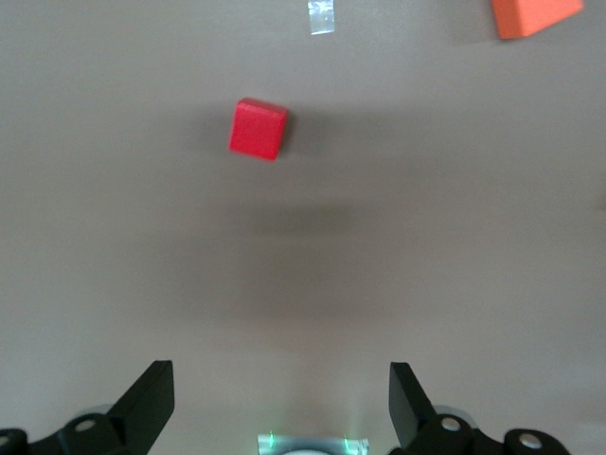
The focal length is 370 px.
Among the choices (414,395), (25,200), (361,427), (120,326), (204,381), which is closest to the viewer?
(414,395)

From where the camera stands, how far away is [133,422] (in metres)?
0.116

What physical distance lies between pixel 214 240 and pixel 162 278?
0.330 ft

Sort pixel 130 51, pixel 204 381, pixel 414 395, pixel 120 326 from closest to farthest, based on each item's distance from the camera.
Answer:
pixel 414 395
pixel 130 51
pixel 120 326
pixel 204 381

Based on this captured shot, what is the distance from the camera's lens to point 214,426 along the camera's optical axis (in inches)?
25.78

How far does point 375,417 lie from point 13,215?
62.6cm

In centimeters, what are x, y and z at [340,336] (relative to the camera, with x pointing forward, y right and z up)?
(55.0, 5.2, -15.8)

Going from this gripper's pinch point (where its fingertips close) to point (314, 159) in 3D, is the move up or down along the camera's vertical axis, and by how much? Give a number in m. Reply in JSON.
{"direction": "up", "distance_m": 0.146}

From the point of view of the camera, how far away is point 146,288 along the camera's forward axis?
0.516 metres

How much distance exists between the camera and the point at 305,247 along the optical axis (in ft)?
1.578

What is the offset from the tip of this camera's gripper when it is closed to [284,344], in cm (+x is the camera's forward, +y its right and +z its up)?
(39.6, -2.2, -11.0)

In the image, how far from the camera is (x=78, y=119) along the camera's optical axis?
410 mm

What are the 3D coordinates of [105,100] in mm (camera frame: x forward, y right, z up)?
(400, -220, 144)

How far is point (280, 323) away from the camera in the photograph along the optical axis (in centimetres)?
54.1

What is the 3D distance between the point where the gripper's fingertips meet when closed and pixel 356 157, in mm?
308

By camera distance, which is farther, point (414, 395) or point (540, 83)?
point (540, 83)

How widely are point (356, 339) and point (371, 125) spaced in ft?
1.037

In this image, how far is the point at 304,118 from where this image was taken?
0.405m

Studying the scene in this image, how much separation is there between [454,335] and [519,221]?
0.637ft

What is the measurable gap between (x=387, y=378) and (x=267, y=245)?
30.2cm

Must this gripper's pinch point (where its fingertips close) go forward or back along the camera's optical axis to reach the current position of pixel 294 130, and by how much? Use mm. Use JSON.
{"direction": "forward", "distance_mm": 248}

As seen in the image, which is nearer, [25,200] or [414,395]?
[414,395]

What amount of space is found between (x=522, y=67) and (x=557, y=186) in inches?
5.92

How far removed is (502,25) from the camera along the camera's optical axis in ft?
1.128

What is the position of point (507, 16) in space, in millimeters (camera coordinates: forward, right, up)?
(334, 185, 197)

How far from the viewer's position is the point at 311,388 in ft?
1.980
